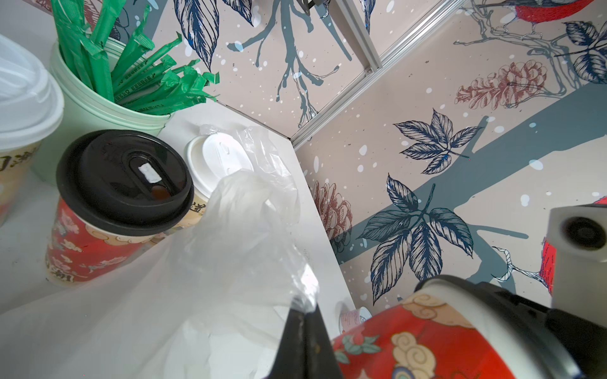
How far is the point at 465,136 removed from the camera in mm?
560

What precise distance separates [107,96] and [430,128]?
0.70 metres

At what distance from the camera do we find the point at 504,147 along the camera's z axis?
19.97 inches

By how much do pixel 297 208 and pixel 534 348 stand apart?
52.7 centimetres

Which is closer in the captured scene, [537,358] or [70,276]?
[537,358]

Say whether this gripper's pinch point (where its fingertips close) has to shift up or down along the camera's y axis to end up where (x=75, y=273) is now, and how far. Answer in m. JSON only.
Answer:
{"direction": "down", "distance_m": 0.030}

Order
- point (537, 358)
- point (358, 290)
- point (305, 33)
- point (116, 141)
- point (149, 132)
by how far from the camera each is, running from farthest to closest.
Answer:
point (358, 290) → point (305, 33) → point (149, 132) → point (116, 141) → point (537, 358)

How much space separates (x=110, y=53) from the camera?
24.4 centimetres

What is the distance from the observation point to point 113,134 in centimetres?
16.2

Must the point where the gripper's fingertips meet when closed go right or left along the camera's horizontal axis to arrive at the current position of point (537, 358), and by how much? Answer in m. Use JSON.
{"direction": "right", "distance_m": 0.099}

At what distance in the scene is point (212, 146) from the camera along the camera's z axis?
0.24 meters

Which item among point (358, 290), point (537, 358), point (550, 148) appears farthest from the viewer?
point (358, 290)

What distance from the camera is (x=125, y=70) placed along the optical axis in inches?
8.00

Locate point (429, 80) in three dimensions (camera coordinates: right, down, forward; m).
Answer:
(0.389, -0.300, 0.647)

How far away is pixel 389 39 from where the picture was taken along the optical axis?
708 millimetres

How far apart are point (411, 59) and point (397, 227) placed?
1.700 ft

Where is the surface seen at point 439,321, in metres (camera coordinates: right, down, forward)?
(0.069, 0.064, 0.107)

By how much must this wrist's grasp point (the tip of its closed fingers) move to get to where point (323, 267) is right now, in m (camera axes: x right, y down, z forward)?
(0.063, 0.171, 0.522)

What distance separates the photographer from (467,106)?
57.0 centimetres

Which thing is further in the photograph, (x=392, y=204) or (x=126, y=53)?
(x=392, y=204)

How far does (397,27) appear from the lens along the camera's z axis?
68.2 centimetres

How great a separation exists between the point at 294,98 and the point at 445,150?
0.51 metres

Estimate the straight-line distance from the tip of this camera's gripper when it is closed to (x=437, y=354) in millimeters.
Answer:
64

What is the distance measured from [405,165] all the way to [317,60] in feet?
1.37

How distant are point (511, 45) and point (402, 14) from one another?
0.975 feet

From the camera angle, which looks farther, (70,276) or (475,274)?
(475,274)

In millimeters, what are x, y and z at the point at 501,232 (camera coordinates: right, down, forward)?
(463, 103, 493)
